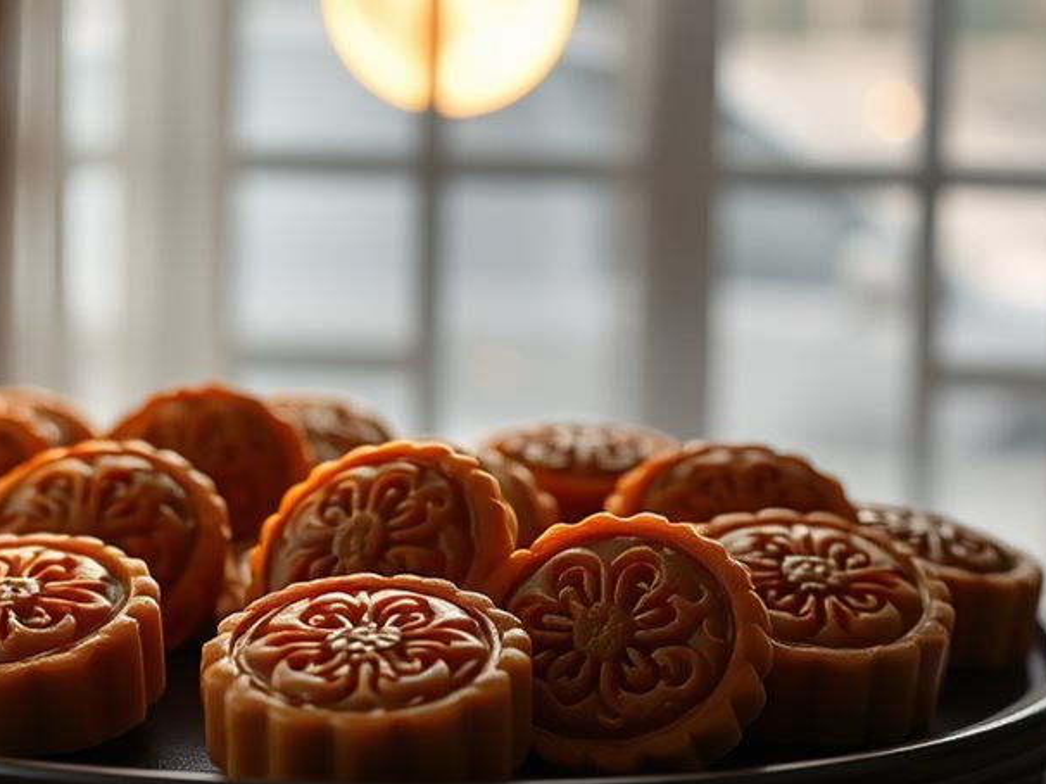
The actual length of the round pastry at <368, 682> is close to 6.5 cm.
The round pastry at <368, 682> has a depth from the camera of 57.5 cm.
